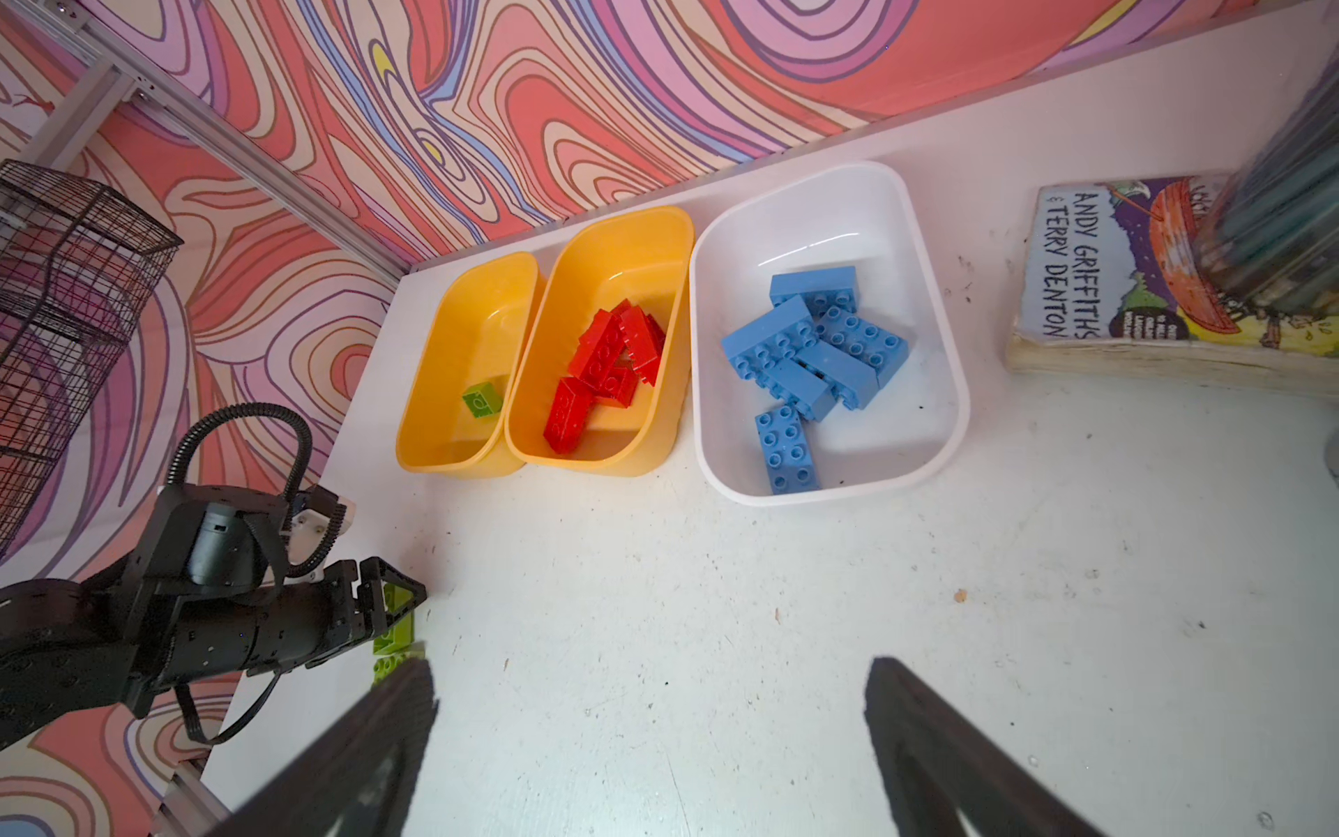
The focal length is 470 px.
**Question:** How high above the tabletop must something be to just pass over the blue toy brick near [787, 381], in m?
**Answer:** 0.037 m

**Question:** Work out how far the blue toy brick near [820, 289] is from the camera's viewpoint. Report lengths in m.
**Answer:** 0.363 m

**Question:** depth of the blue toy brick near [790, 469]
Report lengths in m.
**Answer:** 0.332 m

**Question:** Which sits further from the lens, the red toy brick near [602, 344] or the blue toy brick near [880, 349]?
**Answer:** the red toy brick

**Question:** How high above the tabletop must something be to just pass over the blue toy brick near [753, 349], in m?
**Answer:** 0.068 m

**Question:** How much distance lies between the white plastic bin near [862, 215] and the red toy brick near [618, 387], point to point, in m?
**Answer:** 0.247 m

